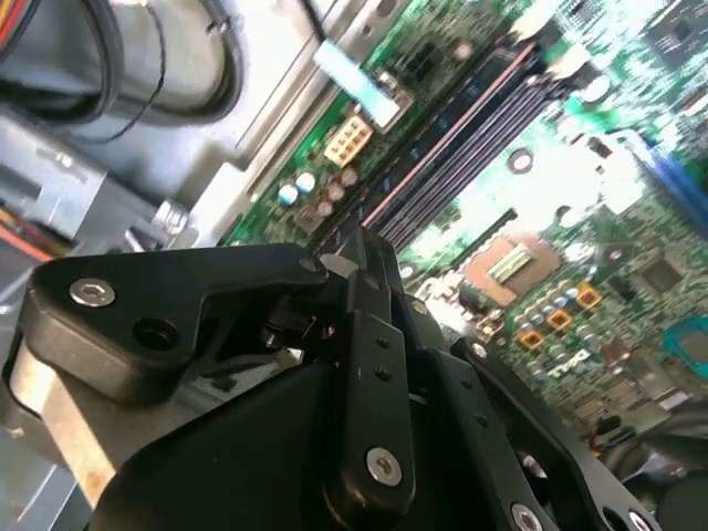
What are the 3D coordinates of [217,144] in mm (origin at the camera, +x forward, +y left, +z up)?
(203, 63, 56)

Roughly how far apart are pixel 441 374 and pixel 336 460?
3.6cm

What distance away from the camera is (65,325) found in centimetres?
6.2

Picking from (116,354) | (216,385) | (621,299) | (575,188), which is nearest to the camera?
(116,354)

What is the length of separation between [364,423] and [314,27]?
14.8 cm

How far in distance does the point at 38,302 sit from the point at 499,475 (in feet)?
0.245

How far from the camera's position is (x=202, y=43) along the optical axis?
0.181m

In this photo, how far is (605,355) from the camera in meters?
0.257

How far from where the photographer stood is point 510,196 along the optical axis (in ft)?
0.665

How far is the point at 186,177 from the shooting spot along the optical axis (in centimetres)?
21.1

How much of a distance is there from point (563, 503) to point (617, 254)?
0.569 ft

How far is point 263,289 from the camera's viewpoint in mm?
93

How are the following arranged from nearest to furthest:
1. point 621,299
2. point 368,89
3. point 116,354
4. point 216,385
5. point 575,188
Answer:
point 116,354 < point 216,385 < point 368,89 < point 575,188 < point 621,299

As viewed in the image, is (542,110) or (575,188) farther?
(575,188)

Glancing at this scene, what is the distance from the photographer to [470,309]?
0.234m

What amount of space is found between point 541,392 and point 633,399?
5.1 centimetres

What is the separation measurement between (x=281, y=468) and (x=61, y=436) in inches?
1.33

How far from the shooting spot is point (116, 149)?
20.2 cm

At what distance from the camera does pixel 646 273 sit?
224 mm

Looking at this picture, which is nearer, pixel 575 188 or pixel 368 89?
pixel 368 89

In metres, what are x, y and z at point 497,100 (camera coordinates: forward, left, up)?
(0.175, -0.058, 0.066)

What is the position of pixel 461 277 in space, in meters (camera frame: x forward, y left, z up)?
(0.225, -0.056, -0.006)

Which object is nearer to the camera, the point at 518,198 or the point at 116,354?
the point at 116,354
